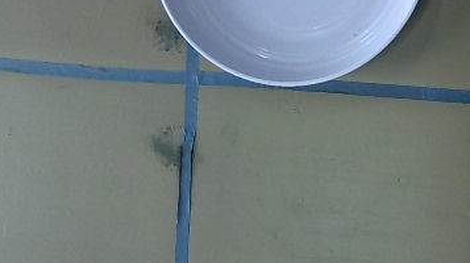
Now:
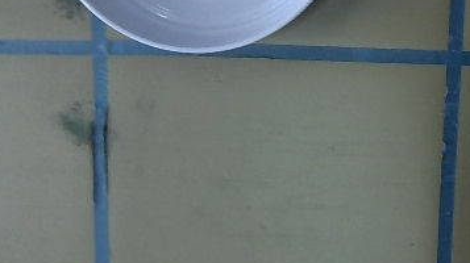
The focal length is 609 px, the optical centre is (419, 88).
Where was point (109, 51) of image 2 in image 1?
[201, 82]
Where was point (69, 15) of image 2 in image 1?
[167, 47]
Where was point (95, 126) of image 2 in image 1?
[183, 149]
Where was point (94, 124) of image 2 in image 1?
[182, 147]
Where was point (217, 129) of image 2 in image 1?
[294, 157]
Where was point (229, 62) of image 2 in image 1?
[308, 96]
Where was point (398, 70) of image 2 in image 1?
[462, 109]
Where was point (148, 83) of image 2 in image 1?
[233, 112]
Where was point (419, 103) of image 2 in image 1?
out of view
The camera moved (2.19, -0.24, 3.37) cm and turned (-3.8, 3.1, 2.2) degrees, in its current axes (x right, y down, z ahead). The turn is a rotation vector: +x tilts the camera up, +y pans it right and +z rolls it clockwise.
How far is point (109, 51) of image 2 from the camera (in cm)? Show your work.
Same point in image 1: (201, 82)
Lens distortion: small
Without the rotation = (201, 82) rotated by (3.8, -3.1, -2.2) degrees = (162, 50)
Disparity in x = 162 − 109 = 53 px
Pixels from centre = 162 − 419 = -257 px
Depth = (focal length × move right − pixels from centre × move ahead) / disparity = (609 × 2.19 − (-257) × 3.37) / 53 = (1333.71 − (-866.09)) / 53 = 2199.8 / 53 = 41.5 cm
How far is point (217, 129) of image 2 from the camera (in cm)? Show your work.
Same point in image 1: (294, 157)
Lens distortion: small
Without the rotation = (294, 157) rotated by (3.8, -3.1, -2.2) degrees = (262, 122)
Disparity in x = 262 − 217 = 45 px
Pixels from centre = 262 − 419 = -157 px
Depth = (focal length × move right − pixels from centre × move ahead) / disparity = (609 × 2.19 − (-157) × 3.37) / 45 = (1333.71 − (-529.09)) / 45 = 1862.8 / 45 = 41.4 cm
